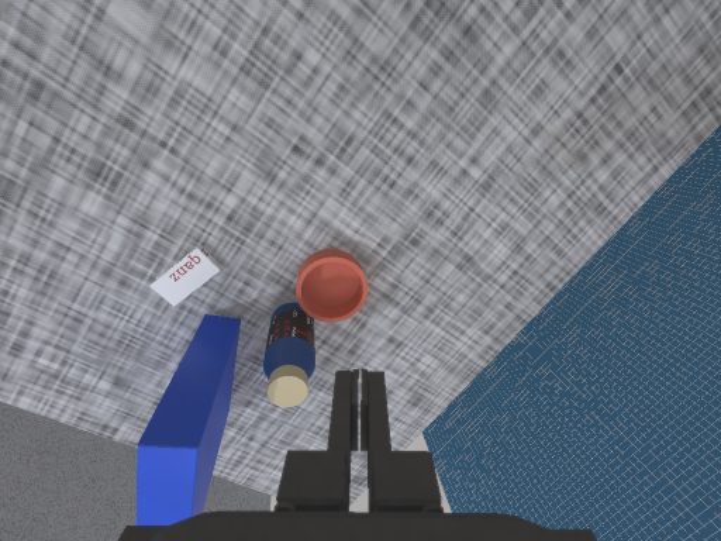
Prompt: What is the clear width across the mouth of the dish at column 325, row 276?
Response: 2 inches

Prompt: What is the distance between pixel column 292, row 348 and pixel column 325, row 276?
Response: 3 inches

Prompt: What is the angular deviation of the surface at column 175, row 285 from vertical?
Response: 90 deg

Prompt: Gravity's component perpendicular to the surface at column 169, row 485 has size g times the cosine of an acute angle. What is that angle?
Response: 0 deg

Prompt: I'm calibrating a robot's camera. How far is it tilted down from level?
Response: 66 deg

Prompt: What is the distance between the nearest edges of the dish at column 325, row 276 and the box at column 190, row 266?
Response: 3 inches

